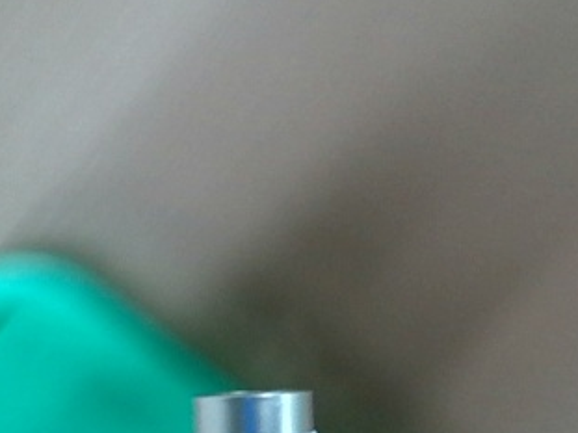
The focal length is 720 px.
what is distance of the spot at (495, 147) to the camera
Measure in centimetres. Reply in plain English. The camera is separated from the spot at (495, 147) by 27.0 cm.
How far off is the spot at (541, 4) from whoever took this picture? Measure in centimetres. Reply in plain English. The camera sees the spot at (541, 4) at a depth of 26.3 cm.
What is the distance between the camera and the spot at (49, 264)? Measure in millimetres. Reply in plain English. The camera is separated from the spot at (49, 264) by 256 mm.
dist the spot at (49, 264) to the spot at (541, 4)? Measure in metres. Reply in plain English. The segment joining the spot at (49, 264) and the spot at (541, 4) has a length of 0.199 m.
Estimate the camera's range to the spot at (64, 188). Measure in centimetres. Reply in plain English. The spot at (64, 188) appears at a camera distance of 25.3 cm.
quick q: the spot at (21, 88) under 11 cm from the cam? No.
